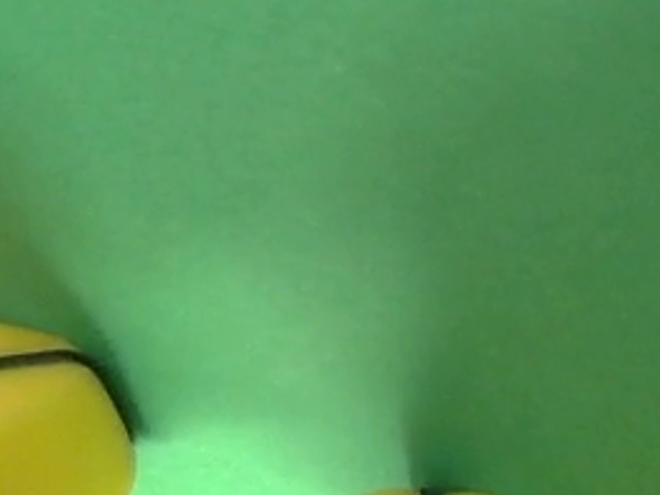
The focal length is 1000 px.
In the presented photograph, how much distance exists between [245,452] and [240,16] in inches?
1.88

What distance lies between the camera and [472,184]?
73 mm

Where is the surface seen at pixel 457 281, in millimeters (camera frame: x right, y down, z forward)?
(10, 3, 79)

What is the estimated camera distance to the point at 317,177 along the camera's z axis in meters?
0.080

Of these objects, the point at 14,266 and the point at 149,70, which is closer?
the point at 149,70

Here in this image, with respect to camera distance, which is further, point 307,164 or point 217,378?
point 217,378

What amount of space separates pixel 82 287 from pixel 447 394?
39 mm

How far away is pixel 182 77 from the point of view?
0.082 metres

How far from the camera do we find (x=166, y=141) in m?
0.086

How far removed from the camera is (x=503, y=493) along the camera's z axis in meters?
0.089

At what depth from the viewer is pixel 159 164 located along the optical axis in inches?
3.47

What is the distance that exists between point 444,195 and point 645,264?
1.6cm

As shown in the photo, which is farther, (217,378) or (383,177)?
(217,378)

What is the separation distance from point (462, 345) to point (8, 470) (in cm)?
4.3

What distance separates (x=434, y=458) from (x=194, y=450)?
0.097 feet

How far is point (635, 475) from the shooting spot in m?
0.079

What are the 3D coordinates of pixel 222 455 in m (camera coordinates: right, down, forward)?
(-0.011, 0.021, 0.107)

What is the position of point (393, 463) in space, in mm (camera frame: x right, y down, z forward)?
(6, 20, 94)

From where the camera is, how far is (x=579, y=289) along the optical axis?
73mm

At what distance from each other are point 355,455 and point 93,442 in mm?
28

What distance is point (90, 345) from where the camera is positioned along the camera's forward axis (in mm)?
108
